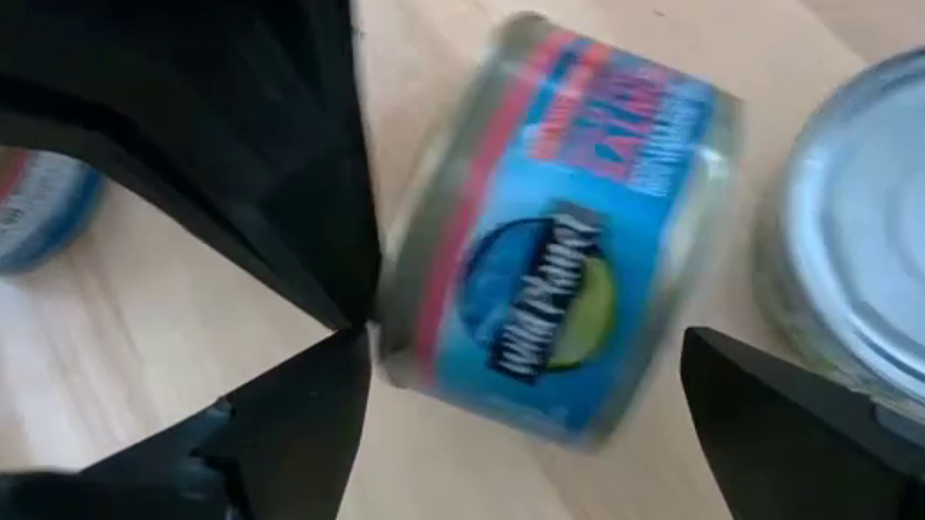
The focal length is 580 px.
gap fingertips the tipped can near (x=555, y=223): 3.0 centimeters
